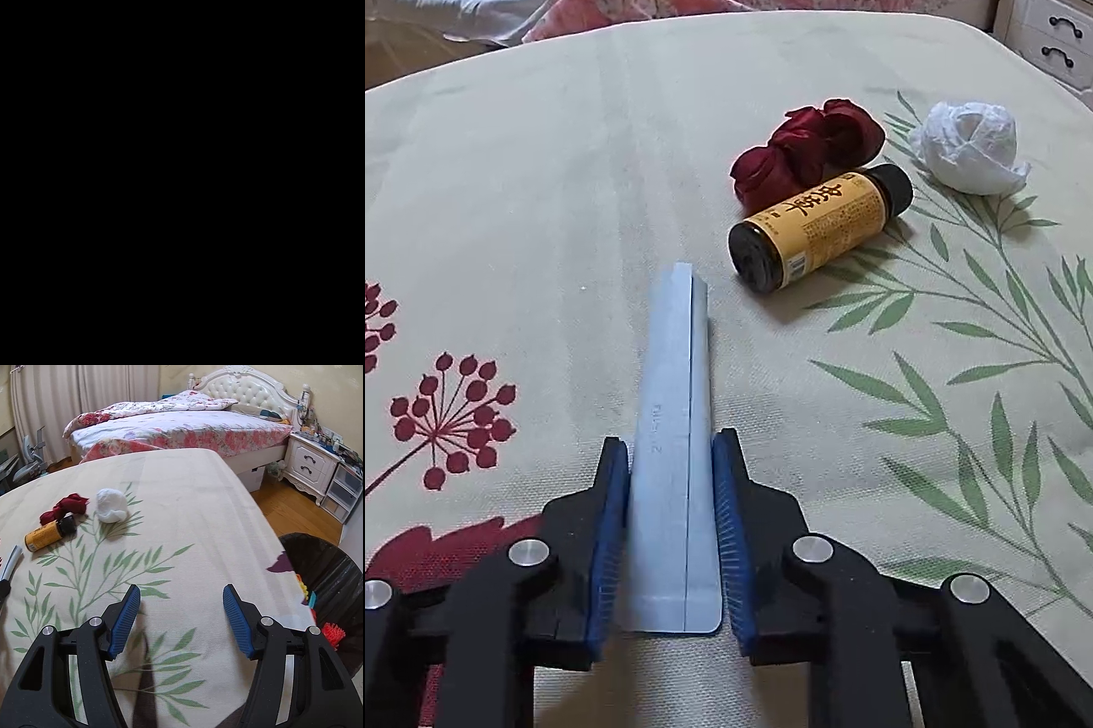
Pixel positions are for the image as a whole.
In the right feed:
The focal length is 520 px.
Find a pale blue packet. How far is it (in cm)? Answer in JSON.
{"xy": [675, 434], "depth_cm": 12.1}
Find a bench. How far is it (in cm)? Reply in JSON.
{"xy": [510, 198], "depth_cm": 20.0}
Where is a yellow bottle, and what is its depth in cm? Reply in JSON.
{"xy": [819, 228], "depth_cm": 14.9}
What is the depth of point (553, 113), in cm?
24.3
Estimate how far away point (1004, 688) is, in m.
0.044
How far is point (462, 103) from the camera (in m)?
0.265
